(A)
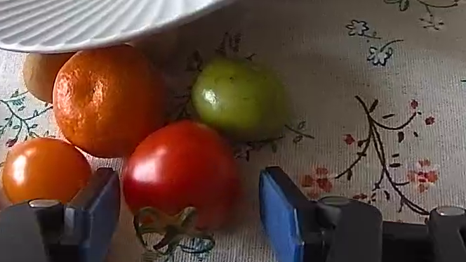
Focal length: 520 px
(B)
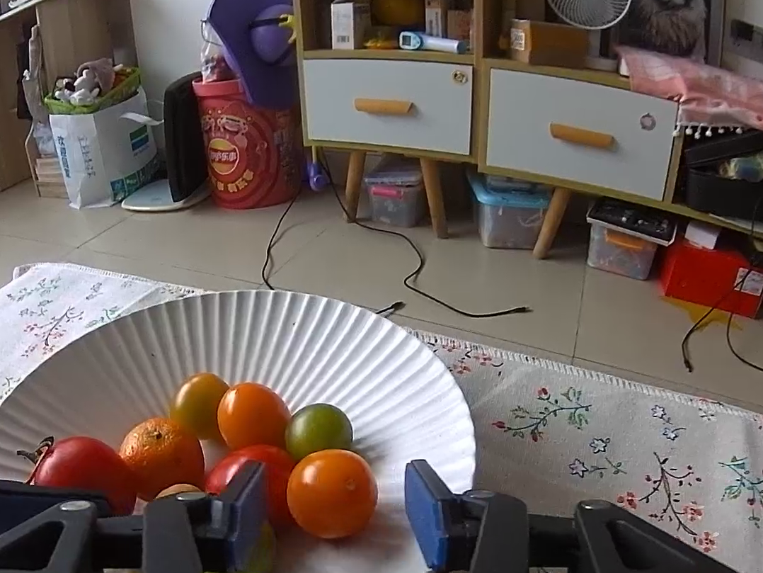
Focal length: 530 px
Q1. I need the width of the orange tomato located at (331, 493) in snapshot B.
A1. Roughly 2.9 centimeters.

